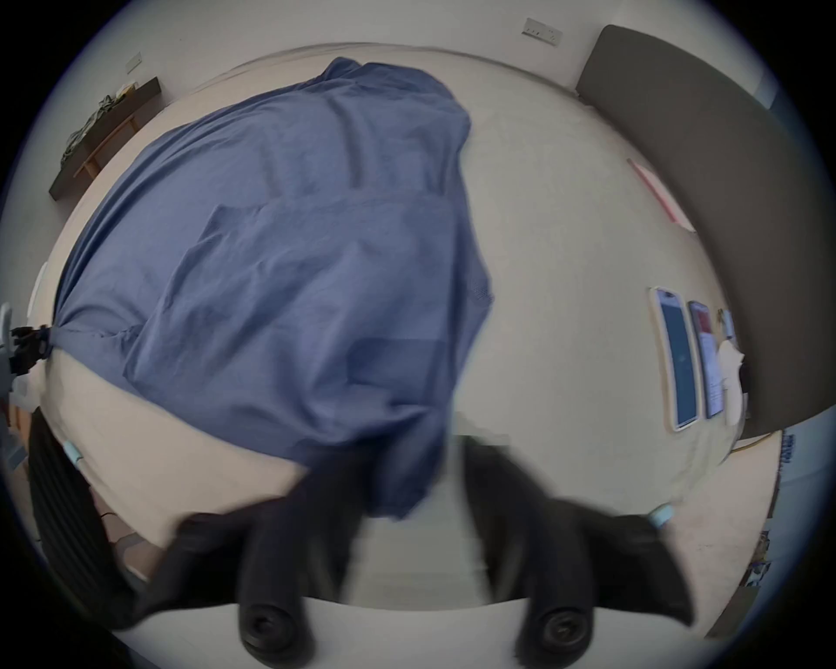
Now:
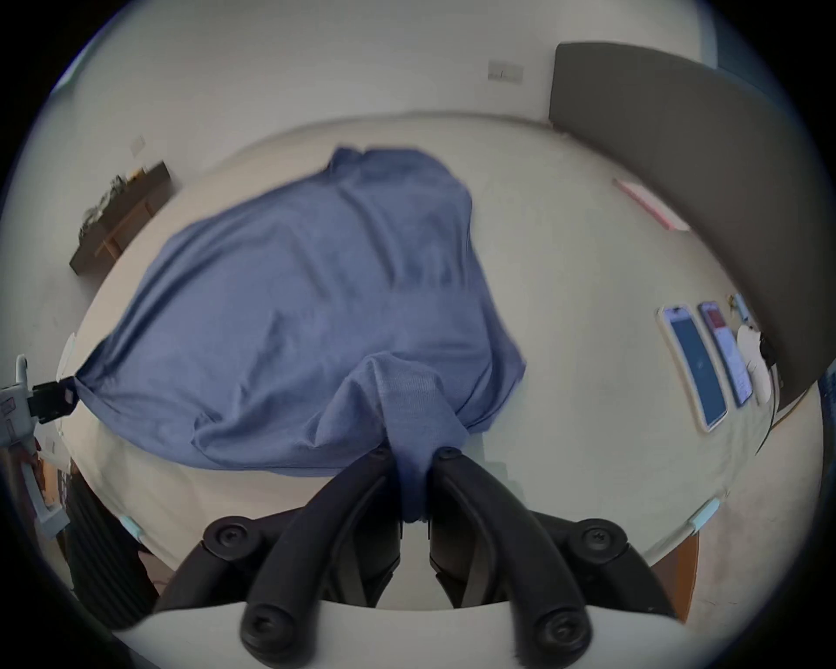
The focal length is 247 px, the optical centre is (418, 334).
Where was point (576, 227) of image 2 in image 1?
[580, 184]
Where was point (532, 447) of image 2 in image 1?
[487, 405]
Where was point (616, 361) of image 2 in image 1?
[598, 330]
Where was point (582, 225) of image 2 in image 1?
[587, 184]
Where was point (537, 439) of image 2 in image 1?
[494, 397]
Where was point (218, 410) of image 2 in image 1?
[148, 321]
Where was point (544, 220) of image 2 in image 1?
[547, 167]
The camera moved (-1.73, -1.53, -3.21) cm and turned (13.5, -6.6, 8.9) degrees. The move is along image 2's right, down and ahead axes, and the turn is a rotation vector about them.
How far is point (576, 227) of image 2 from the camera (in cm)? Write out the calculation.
Match in image 1: (580, 184)
Lens distortion: too large to triangulate
Depth by eye ≈ 28.8 cm
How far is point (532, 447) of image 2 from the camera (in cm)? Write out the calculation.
Match in image 1: (487, 405)
Lens distortion: too large to triangulate
Depth by eye ≈ 15.3 cm
